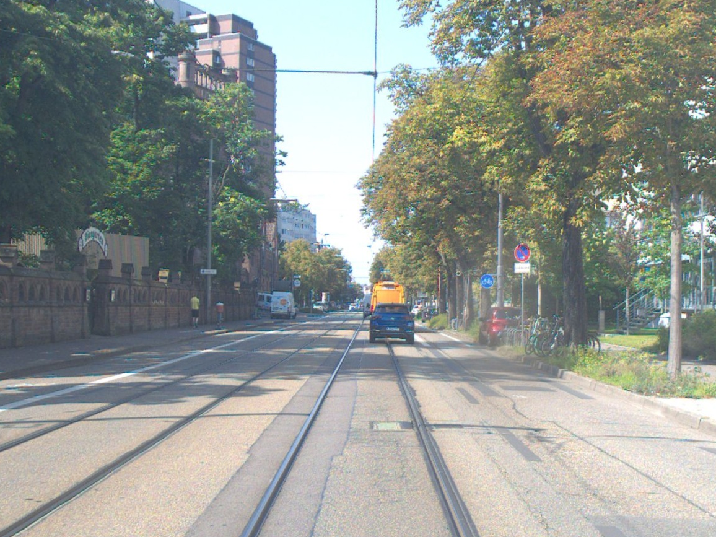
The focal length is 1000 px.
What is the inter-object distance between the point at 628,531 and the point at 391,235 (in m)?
65.9

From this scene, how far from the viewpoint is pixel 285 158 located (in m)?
70.4

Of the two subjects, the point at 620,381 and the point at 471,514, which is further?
the point at 620,381

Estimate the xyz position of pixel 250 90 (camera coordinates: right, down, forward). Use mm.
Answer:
(-7296, -11528, 68584)

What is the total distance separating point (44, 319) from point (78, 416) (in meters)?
19.3

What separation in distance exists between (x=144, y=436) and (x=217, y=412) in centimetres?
264

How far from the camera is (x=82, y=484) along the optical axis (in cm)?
855

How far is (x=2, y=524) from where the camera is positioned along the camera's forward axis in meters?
7.04

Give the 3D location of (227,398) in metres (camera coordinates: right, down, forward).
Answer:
(-2.16, 2.06, 16.67)

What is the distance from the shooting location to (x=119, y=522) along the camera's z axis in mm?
7063

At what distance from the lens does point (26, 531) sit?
269 inches

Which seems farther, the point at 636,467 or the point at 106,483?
the point at 636,467

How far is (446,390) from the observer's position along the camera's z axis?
727 inches

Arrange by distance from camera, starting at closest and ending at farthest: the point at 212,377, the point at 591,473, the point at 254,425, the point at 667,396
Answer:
1. the point at 591,473
2. the point at 254,425
3. the point at 667,396
4. the point at 212,377

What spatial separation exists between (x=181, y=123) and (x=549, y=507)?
53.5 meters

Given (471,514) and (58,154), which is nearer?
(471,514)

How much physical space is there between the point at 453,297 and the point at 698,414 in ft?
180

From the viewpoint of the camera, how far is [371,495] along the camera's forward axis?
8.03 meters

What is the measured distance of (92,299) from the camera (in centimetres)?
3966

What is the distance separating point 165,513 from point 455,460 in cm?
361

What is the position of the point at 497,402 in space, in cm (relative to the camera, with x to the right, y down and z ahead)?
(227, 208, 1609)

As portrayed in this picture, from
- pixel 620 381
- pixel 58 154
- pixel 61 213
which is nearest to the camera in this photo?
pixel 620 381

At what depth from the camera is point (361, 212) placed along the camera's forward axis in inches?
3129
